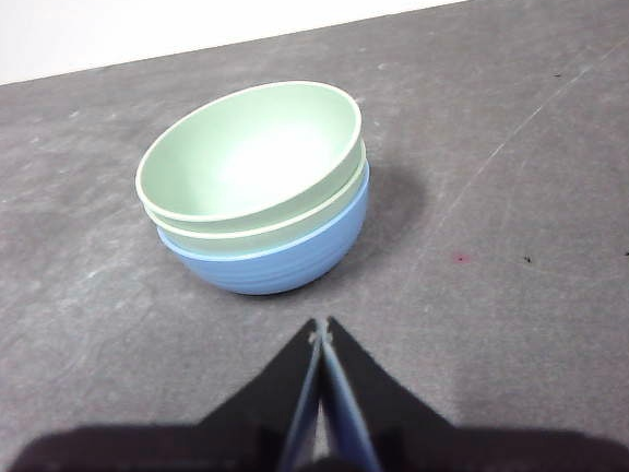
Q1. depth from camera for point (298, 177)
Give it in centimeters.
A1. 37.3 cm.

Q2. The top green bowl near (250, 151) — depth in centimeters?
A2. 36.3 cm.

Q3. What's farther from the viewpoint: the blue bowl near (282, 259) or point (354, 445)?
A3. The blue bowl near (282, 259).

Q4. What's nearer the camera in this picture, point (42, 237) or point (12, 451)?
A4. Point (12, 451).

